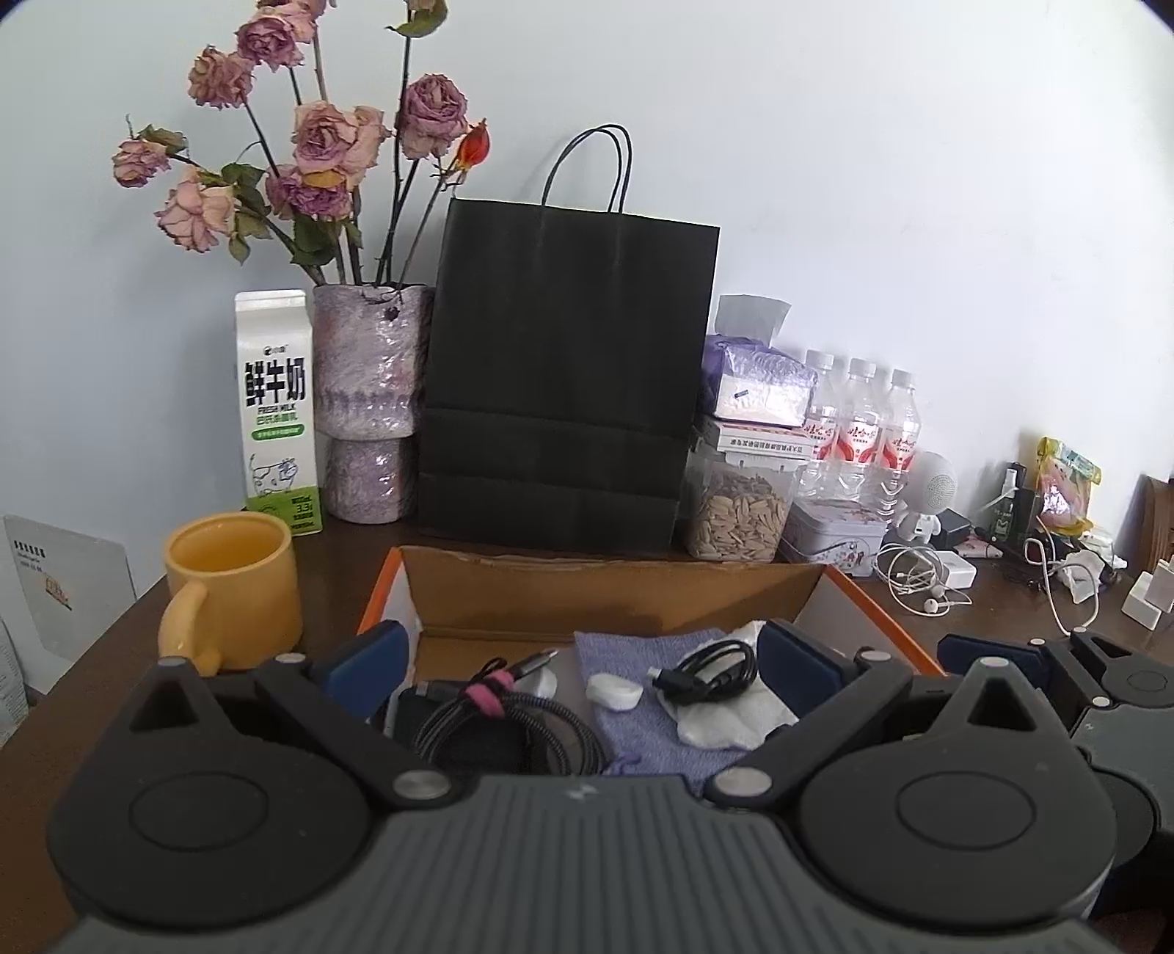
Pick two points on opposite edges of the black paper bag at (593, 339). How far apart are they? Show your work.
Real span: about 24.8 cm
Opposite edges: (433, 317), (701, 354)
Span in pixels = sqrt((701 - 433)^2 + (354 - 317)^2) = 271 px
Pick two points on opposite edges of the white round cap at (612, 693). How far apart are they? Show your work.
Real span: about 2.9 cm
Opposite edges: (585, 685), (640, 701)
Span in pixels = sqrt((640 - 585)^2 + (701 - 685)^2) = 57 px
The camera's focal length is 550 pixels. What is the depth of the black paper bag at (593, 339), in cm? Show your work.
Distance = focal length * real span / span in pixels = 550 * 24.8 / 271 = 50.3 cm
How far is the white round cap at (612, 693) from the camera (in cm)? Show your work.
Distance = focal length * real span / span in pixels = 550 * 2.9 / 57 = 28.0 cm
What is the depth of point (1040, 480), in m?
0.63
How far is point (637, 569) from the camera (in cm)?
37.7
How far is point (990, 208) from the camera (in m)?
0.53
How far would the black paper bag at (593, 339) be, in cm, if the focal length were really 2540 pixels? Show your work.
Distance = focal length * real span / span in pixels = 2540 * 24.8 / 271 = 232.4 cm
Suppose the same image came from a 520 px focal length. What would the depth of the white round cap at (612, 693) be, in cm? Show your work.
Distance = focal length * real span / span in pixels = 520 * 2.9 / 57 = 26.5 cm
